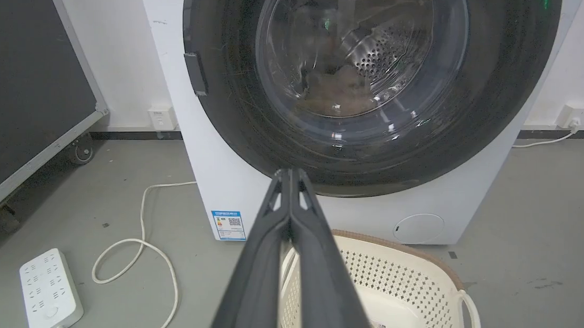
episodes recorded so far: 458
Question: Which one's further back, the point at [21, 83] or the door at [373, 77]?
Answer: Between the point at [21, 83] and the door at [373, 77], the object deeper in the scene is the point at [21, 83].

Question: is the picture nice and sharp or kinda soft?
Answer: a bit soft

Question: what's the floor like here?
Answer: plain grey, smooth floor

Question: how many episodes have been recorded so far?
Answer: 458 episodes

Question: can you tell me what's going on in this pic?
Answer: a dark gripper points toward a white front-loading washing machine, with a cream basket in front of it and a white power strip on the floor to the left.

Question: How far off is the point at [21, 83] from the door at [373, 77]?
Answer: The distance of the door at [373, 77] from the point at [21, 83] is about 99.4 centimeters.

